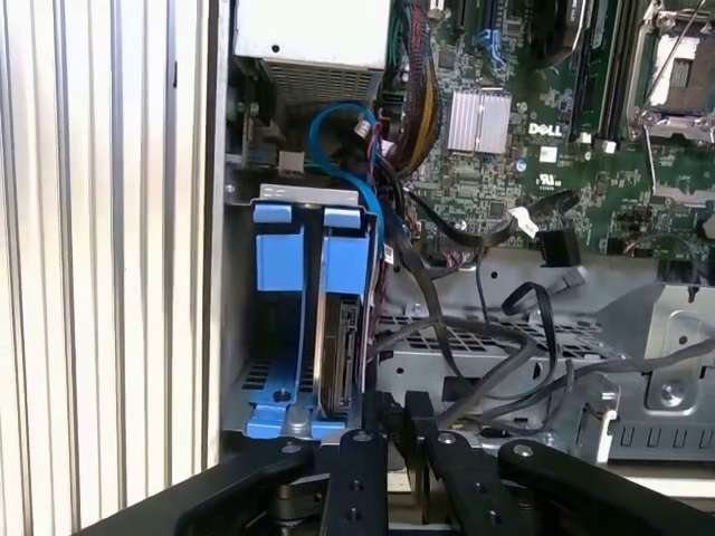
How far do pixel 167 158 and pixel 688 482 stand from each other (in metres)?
0.434

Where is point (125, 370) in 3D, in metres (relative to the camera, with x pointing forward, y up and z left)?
(0.371, -0.082, 0.197)

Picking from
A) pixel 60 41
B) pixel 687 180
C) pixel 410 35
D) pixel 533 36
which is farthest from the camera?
pixel 687 180

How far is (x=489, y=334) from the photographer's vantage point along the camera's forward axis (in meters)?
0.316

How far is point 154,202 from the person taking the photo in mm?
349

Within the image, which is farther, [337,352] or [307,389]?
[307,389]

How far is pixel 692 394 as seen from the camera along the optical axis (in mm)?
290

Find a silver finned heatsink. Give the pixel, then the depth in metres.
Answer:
[477, 121], 0.321 metres

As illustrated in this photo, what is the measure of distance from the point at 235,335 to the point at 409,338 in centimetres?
11.6

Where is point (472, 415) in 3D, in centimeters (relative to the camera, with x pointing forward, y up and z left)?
(26.9, -8.7, -6.9)

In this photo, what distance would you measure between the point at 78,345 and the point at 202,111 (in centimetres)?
21.9

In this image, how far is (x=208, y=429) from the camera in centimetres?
20.3

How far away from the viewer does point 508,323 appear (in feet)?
1.183

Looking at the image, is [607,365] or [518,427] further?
[518,427]

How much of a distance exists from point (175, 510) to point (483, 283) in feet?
1.033

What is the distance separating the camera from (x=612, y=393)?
22.2 cm

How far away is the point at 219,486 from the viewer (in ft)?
0.305

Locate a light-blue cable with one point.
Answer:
(316, 139)

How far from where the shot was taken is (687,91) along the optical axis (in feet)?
1.093

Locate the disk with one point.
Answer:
(336, 356)
